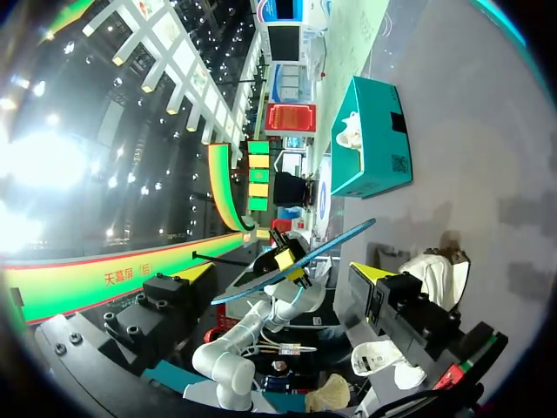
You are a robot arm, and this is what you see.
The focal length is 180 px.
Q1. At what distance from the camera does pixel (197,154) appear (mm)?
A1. It's 6979 mm away.

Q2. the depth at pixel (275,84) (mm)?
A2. I'd say 7151 mm.

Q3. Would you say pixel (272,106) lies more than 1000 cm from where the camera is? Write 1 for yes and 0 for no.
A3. 0

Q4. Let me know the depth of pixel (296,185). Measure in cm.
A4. Depth: 740 cm.

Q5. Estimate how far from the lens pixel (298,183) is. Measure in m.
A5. 7.39 m from the camera.

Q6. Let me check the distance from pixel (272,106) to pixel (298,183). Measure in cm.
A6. Around 363 cm, point to point.

